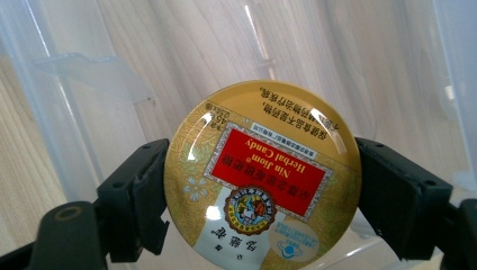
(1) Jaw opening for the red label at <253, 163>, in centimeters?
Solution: 1.3 centimeters
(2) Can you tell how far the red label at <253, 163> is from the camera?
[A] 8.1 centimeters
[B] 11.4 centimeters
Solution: [A] 8.1 centimeters
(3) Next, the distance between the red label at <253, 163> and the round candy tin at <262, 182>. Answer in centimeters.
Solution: 0.7 centimeters
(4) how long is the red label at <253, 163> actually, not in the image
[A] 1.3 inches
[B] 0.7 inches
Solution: [A] 1.3 inches
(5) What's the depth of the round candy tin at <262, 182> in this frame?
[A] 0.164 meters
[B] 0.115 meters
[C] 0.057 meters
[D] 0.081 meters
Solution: [D] 0.081 meters
